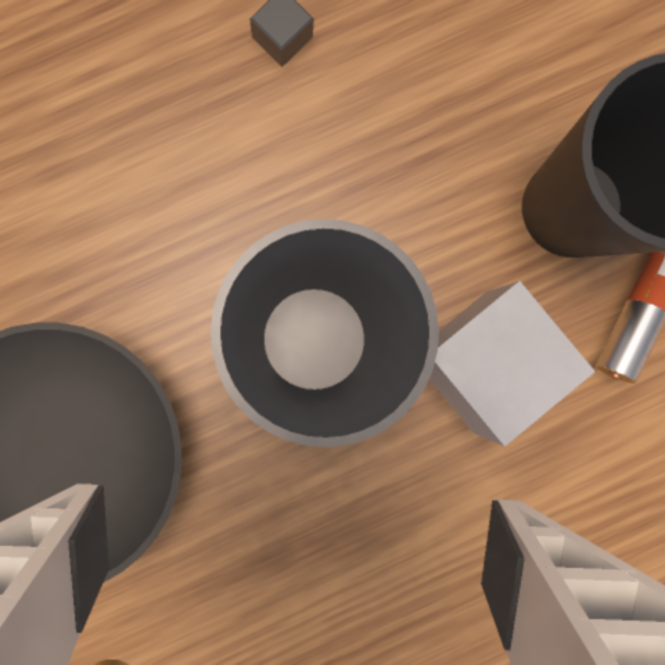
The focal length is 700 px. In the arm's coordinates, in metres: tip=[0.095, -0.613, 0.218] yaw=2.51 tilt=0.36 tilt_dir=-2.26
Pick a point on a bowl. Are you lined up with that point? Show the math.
Bowl: at (46, 437)
Where the gripper would land: (291, 423)
Offset right in the picture ≈ -0.112 m
Offset up in the picture ≈ -0.008 m
Picture right, in the arm's axes = (cos(yaw), sin(yaw)) = (cos(2.51), sin(2.51)) = (-0.807, 0.590)
Picture up, in the arm's axes = (-sin(yaw), cos(yaw)) = (-0.590, -0.807)
Move = offset right · picture right + offset up · picture up = -0.112 · (-0.807, 0.590) + (-0.008) · (-0.590, -0.807) = (0.095, -0.060) m
New position = tip + move = (0.095, -0.613) + (0.095, -0.060) = (0.190, -0.673) m
Length of the move = √(0.095² + (-0.060)²) = 0.112 m
Lined up (within 0.02 m)? 0.112 ≥ 0.02, so no
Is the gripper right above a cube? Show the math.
Cube: at (504, 363)
Where the gripper would land: (291, 423)
Offset right in the picture ≈ 0.083 m
Offset up in the picture ≈ 0.031 m
Picture right, in the arm's axes = (cos(yaw), sin(yaw)) = (cos(2.51), sin(2.51)) = (-0.807, 0.590)
Picture up, in the arm's axes = (-sin(yaw), cos(yaw)) = (-0.590, -0.807)
Move = offset right · picture right + offset up · picture up = 0.083 · (-0.807, 0.590) + 0.031 · (-0.590, -0.807) = (-0.085, 0.024) m
New position = tip + move = (0.095, -0.613) + (-0.085, 0.024) = (0.010, -0.589) m
Length of the move = √((-0.085)² + 0.024²) = 0.088 m
Lined up (within 0.02 m)? 0.088 ≥ 0.02, so no
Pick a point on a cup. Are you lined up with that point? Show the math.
Cup: at (324, 333)
Where the gripper would land: (291, 423)
Offset right in the picture ≈ 0.014 m
Offset up in the picture ≈ 0.042 m
Picture right, in the arm's axes = (cos(yaw), sin(yaw)) = (cos(2.51), sin(2.51)) = (-0.807, 0.590)
Picture up, in the arm's axes = (-sin(yaw), cos(yaw)) = (-0.590, -0.807)
Move = offset right · picture right + offset up · picture up = 0.014 · (-0.807, 0.590) + 0.042 · (-0.590, -0.807) = (-0.036, -0.026) m
New position = tip + move = (0.095, -0.613) + (-0.036, -0.026) = (0.059, -0.639) m
Length of the move = √((-0.036)² + (-0.026)²) = 0.044 m
Lined up (within 0.02 m)? 0.044 ≥ 0.02, so no
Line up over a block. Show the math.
Block: at (281, 28)
Where the gripper would land: (291, 423)
Offset right in the picture ≈ -0.009 m
Offset up in the picture ≈ 0.175 m
Picture right, in the arm's axes = (cos(yaw), sin(yaw)) = (cos(2.51), sin(2.51)) = (-0.807, 0.590)
Picture up, in the arm's axes = (-sin(yaw), cos(yaw)) = (-0.590, -0.807)
Move = offset right · picture right + offset up · picture up = -0.009 · (-0.807, 0.590) + 0.175 · (-0.590, -0.807) = (-0.096, -0.147) m
New position = tip + move = (0.095, -0.613) + (-0.096, -0.147) = (-0.001, -0.760) m
Length of the move = √((-0.096)² + (-0.147)²) = 0.176 m
Lined up before the move (within 0.02 m)? 0.176 ≥ 0.02, so no
